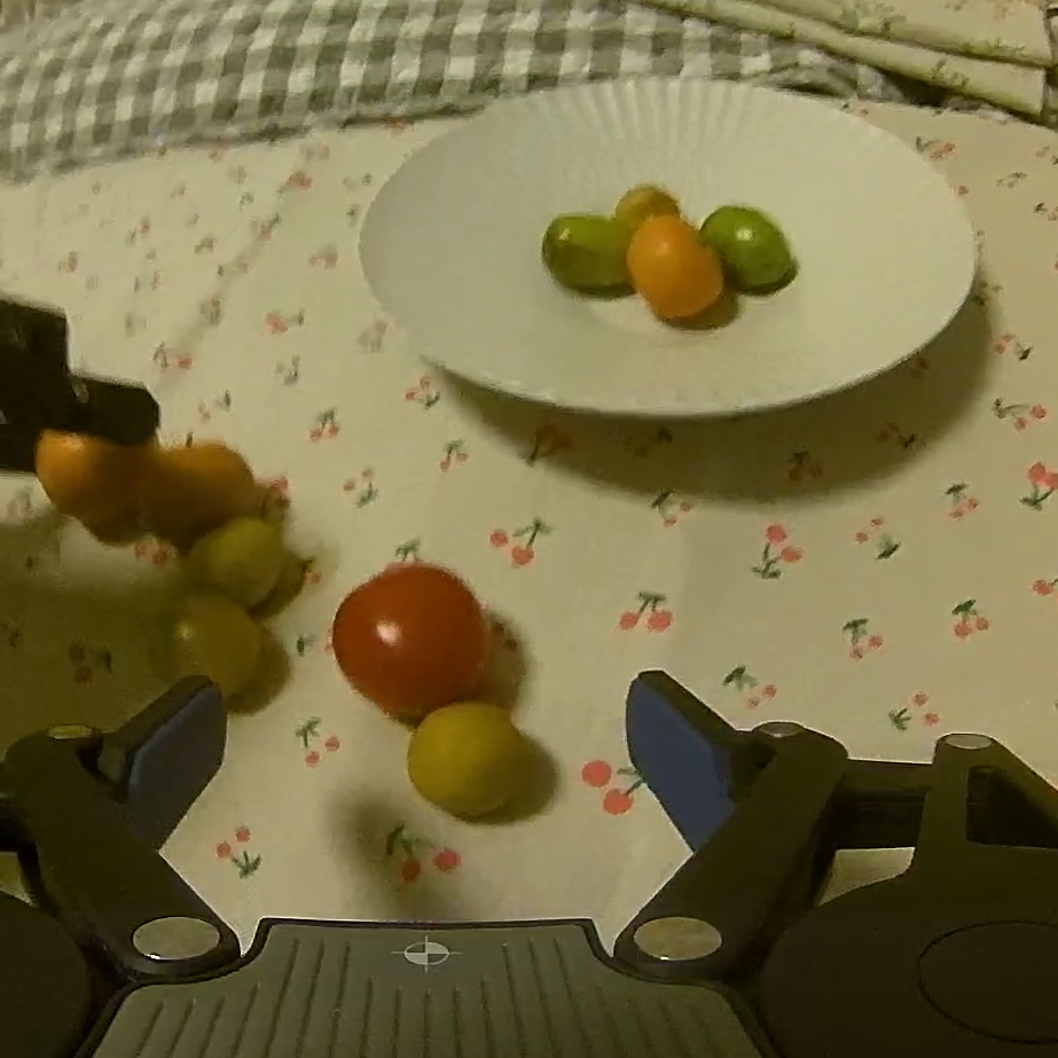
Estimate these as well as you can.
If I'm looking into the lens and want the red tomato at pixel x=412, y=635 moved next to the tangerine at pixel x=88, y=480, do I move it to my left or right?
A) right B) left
A
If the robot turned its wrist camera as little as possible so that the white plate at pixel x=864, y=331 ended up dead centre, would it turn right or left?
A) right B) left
A
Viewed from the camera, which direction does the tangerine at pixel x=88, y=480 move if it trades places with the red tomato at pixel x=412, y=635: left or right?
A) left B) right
B
